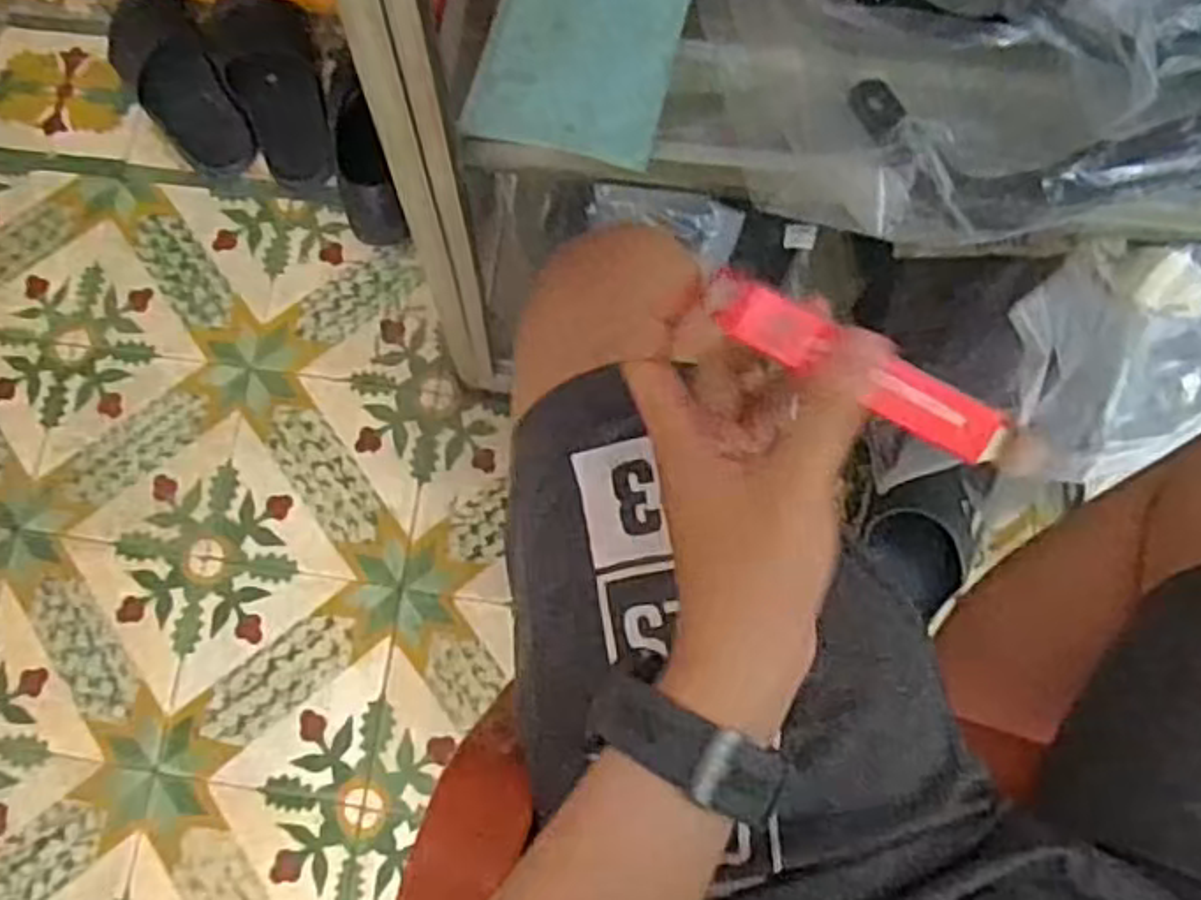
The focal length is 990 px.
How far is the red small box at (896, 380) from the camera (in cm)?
33.6
